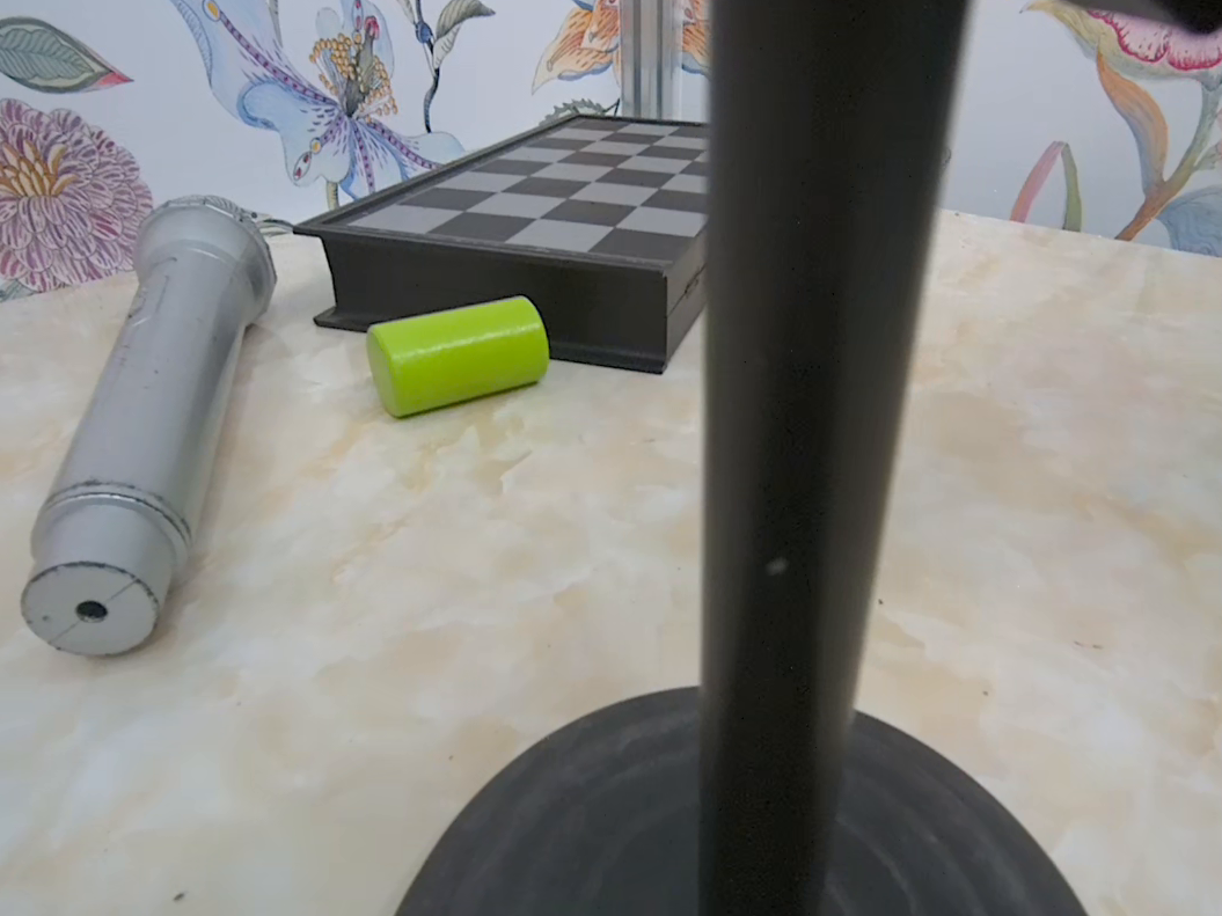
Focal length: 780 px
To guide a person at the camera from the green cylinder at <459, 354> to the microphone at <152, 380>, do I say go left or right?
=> left
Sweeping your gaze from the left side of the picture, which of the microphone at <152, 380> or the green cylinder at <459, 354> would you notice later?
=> the green cylinder
